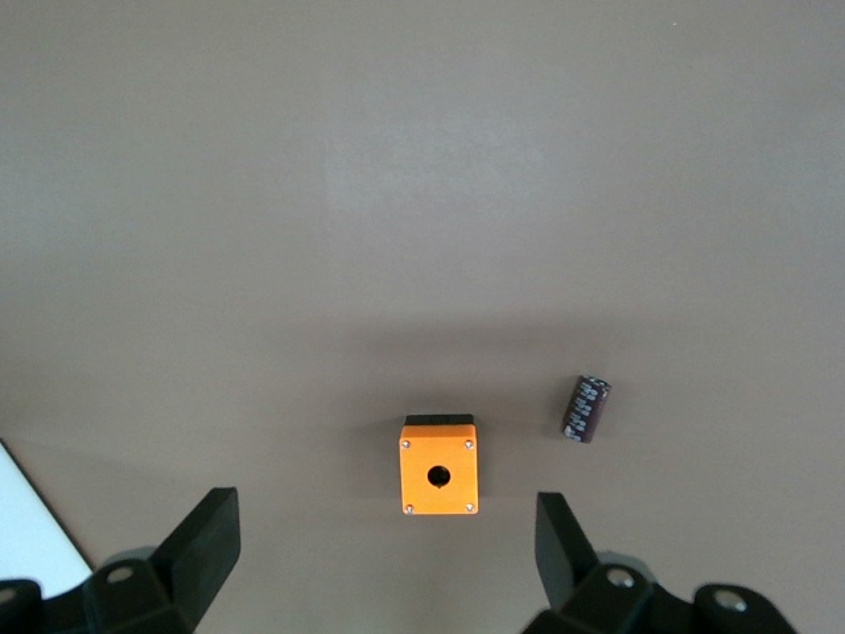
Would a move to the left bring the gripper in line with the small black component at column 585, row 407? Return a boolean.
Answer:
false
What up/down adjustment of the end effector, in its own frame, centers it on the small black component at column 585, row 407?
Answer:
Shift 2.6 inches down.
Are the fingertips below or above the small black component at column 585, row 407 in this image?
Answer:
In the image, the fingertips are below the small black component at column 585, row 407.
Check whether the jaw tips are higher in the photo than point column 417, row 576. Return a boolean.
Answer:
True.
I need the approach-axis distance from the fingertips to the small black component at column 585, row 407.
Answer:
12.9 inches or so.
